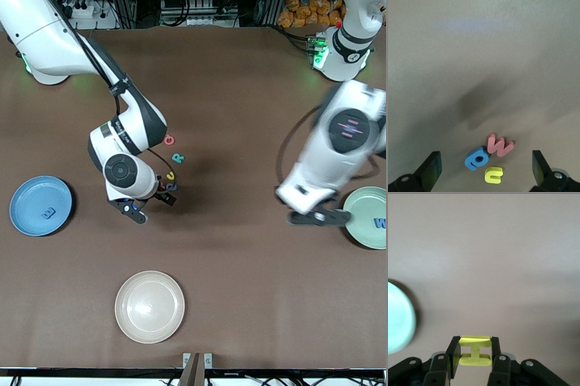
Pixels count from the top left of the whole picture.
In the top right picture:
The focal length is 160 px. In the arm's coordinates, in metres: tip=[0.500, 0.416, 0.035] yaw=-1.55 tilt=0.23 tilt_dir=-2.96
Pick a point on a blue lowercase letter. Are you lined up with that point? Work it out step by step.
Blue lowercase letter: at (477, 158)
Spot straight below the gripper: (487, 133)
Offset right in the picture ≈ -0.016 m
Offset up in the picture ≈ -0.039 m
Picture right, in the arm's axes = (cos(yaw), sin(yaw)) = (cos(-1.55), sin(-1.55)) = (0.021, -1.000)
Picture up, in the arm's axes = (-sin(yaw), cos(yaw)) = (1.000, 0.021)
Move = offset right × picture right + offset up × picture up = -0.016 × (0.021, -1.000) + (-0.039) × (1.000, 0.021) = (-0.039, 0.015) m
New position = tip + move = (0.500, 0.416) + (-0.039, 0.015) = (0.461, 0.431) m
Length of the move = √((-0.039)² + 0.015²) = 0.042 m
Lined up (within 0.02 m)? 0.042 ≥ 0.02, so no
